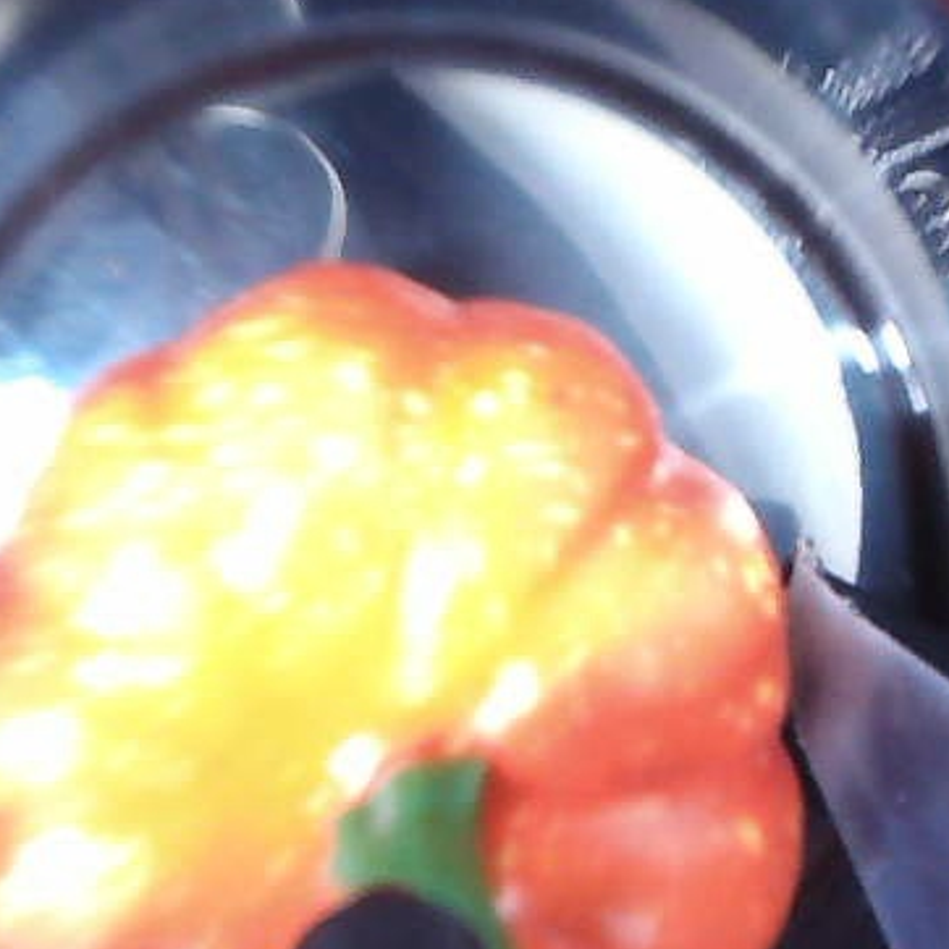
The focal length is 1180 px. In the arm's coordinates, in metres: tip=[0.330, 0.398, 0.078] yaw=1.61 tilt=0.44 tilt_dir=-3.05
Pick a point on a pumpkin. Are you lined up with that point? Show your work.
Pumpkin: pixel (349, 627)
Going straight down, the gripper lands at: (368, 586)
Offset right in the image: about -0.001 m
Offset up in the image: about 0.003 m
Image right, in the arm's axes = (cos(yaw), sin(yaw)) = (cos(1.61), sin(1.61)) = (-0.039, 0.999)
Image up, in the arm's axes = (-sin(yaw), cos(yaw)) = (-0.999, -0.039)
Move = offset right * image right + offset up * image up = -0.001 * (-0.039, 0.999) + 0.003 * (-0.999, -0.039) = (-0.003, -0.001) m
Goal = tip + move = (0.330, 0.398) + (-0.003, -0.001) = (0.327, 0.397) m
Distance to move = sqrt((-0.003)^2 + (-0.001)^2) = 0.003 m
Lined up (within 0.02 m)? 0.003 < 0.02, so yes
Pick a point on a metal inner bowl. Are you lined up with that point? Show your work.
Metal inner bowl: pixel (300, 127)
Going straight down, the gripper lands at: (368, 586)
Offset right in the image: about -0.010 m
Offset up in the image: about 0.057 m
Image right, in the arm's axes = (cos(yaw), sin(yaw)) = (cos(1.61), sin(1.61)) = (-0.039, 0.999)
Image up, in the arm's axes = (-sin(yaw), cos(yaw)) = (-0.999, -0.039)
Move = offset right * image right + offset up * image up = -0.010 * (-0.039, 0.999) + 0.057 * (-0.999, -0.039) = (-0.057, -0.012) m
Goal = tip + move = (0.330, 0.398) + (-0.057, -0.012) = (0.273, 0.386) m
Distance to move = sqrt((-0.057)^2 + (-0.012)^2) = 0.058 m
Lined up (within 0.02 m)? 0.058 >= 0.02, so no
